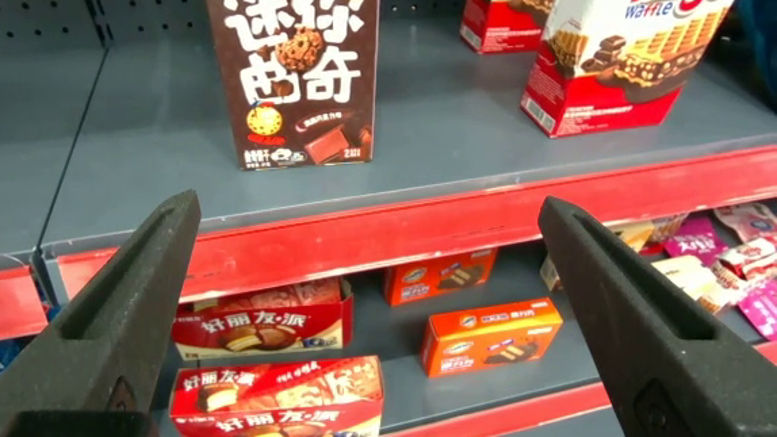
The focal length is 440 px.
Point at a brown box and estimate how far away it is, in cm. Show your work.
Position in the image: (294, 23)
Edges: (222, 73), (375, 73)
Size in the image = 375 - 222 = 153 px
Physical size ≈ 8.8 cm
Depth = focal length · physical size / size in the image = 440 · 8.8 / 153 = 25.3 cm
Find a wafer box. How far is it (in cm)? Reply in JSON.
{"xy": [631, 26], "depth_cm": 27.2}
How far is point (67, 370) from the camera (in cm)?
6.8
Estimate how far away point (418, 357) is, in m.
0.638
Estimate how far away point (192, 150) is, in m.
0.316
